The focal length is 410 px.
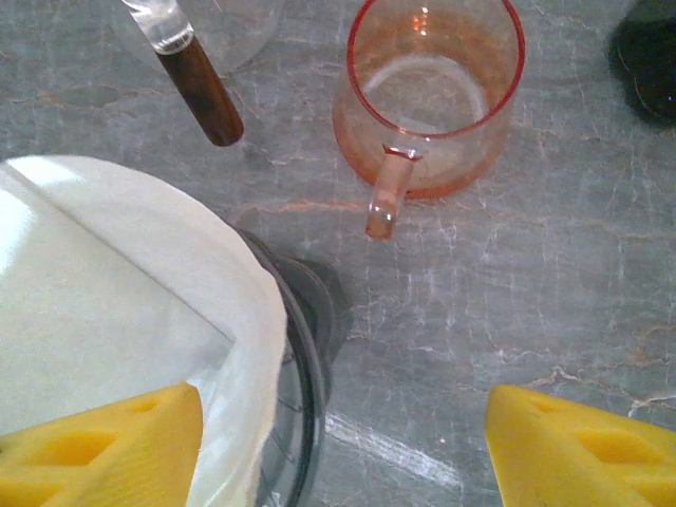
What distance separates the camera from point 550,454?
67 millimetres

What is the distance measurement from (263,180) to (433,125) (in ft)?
0.374

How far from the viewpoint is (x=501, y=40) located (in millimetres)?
185

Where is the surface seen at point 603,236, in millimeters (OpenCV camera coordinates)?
(157, -8, 246)

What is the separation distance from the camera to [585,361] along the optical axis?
0.802 feet

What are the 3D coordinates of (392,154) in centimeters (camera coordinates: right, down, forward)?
(2.3, -4.4, 19.0)

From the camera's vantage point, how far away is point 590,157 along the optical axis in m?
0.248

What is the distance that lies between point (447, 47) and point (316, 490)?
0.946ft

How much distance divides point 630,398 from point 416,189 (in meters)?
0.176

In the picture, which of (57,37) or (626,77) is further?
(57,37)

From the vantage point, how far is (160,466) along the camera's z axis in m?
0.074

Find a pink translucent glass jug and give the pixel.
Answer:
(433, 95)

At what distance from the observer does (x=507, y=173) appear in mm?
253

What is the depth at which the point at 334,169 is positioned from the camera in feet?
0.868

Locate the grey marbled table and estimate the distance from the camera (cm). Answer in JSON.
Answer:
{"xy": [507, 275], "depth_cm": 25.1}

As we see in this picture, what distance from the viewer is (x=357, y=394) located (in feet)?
0.849

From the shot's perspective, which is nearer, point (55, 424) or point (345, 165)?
point (55, 424)

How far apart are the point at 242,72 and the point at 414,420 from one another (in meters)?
0.251

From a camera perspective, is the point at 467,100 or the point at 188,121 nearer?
the point at 467,100
